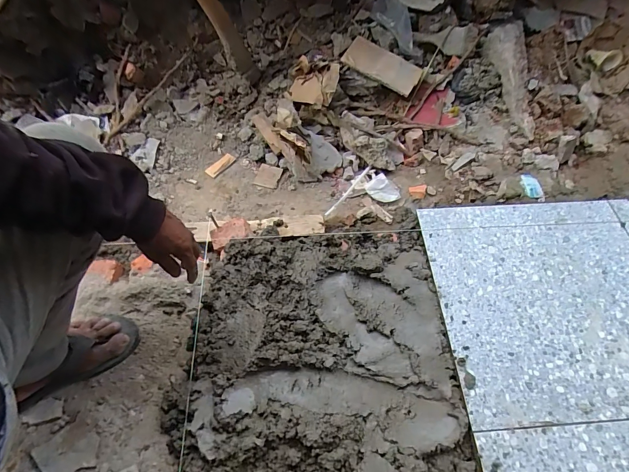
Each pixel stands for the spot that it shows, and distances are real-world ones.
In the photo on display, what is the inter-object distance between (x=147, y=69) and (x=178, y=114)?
0.660 feet

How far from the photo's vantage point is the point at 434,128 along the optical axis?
0.956m

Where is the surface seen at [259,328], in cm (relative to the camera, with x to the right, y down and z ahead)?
(-9.2, 15.5, 58.1)

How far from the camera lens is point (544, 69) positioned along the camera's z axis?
3.201ft

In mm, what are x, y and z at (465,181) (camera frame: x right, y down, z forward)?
(384, -137, 892)

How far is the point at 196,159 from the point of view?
38.62 inches

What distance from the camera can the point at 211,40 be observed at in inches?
46.63

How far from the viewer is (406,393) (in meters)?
0.520

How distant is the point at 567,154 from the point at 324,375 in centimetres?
85.4

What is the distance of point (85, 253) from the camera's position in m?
0.491

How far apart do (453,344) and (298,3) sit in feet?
3.783

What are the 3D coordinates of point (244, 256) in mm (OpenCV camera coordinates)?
(-132, 41, 675)

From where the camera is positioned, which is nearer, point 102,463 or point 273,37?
point 102,463

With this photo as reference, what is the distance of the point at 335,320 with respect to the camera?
1.948ft

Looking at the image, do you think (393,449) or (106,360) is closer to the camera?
(393,449)

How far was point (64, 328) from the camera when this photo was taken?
1.725 feet

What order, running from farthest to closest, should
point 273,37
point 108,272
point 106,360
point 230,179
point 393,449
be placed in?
point 273,37 → point 230,179 → point 108,272 → point 106,360 → point 393,449

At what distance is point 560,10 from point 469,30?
0.455 meters

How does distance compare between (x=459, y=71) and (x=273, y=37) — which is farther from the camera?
(x=273, y=37)

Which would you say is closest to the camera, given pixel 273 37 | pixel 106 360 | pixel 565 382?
pixel 565 382

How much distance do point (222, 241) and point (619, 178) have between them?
0.998 meters

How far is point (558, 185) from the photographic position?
889mm

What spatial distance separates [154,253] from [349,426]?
363 mm
